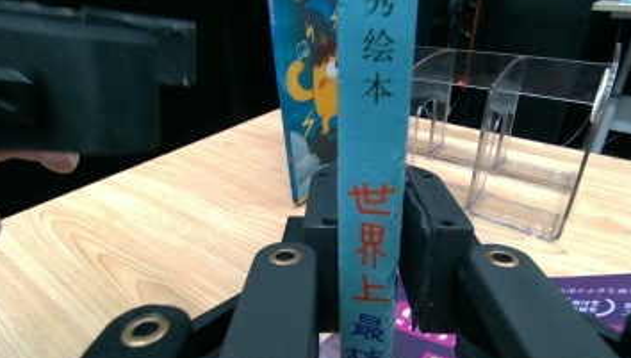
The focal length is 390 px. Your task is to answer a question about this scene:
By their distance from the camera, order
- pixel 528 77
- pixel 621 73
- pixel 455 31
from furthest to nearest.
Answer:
1. pixel 455 31
2. pixel 621 73
3. pixel 528 77

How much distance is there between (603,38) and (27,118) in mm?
1889

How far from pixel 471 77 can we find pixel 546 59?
0.262 feet

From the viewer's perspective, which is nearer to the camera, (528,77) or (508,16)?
(528,77)

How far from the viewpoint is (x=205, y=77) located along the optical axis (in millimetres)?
1315

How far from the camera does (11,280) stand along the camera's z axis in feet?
1.046

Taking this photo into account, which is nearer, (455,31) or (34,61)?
(34,61)

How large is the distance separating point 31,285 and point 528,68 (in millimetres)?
498

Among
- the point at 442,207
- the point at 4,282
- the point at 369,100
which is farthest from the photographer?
the point at 4,282

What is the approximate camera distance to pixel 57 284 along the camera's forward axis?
311 millimetres

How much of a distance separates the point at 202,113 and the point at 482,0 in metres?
1.395

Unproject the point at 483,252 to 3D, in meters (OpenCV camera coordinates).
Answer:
(0.033, 0.014, 0.073)

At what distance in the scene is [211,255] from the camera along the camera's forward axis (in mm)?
332

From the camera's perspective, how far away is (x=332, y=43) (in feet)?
1.197

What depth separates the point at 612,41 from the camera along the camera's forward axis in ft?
5.062

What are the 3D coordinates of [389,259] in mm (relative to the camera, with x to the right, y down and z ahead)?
(14, 15, 72)

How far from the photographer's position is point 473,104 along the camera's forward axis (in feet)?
6.656

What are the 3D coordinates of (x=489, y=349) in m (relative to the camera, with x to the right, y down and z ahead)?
(0.031, 0.030, 0.066)

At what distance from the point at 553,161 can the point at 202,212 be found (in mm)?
413

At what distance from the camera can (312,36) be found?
0.344 metres

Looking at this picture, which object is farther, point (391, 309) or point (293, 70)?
point (293, 70)

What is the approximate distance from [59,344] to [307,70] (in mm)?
276

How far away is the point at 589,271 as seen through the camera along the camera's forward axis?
28.9 centimetres
